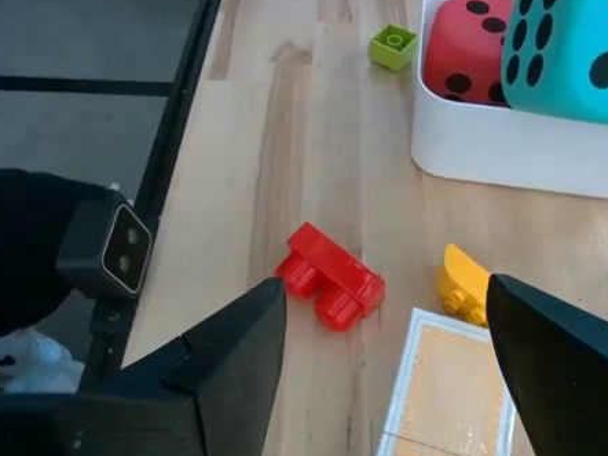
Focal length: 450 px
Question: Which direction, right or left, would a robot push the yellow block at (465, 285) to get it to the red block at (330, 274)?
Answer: left

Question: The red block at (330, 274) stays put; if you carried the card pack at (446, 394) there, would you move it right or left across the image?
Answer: left

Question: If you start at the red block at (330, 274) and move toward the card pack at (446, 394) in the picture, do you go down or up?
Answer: down

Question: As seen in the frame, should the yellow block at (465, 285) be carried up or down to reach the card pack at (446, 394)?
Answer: down

